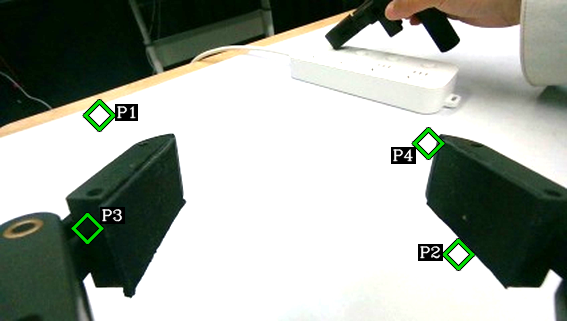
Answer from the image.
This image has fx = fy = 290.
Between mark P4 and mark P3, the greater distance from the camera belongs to mark P4.
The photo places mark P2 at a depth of 18.6 cm.
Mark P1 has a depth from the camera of 39.2 cm.
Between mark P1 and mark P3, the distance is 39.6 cm.
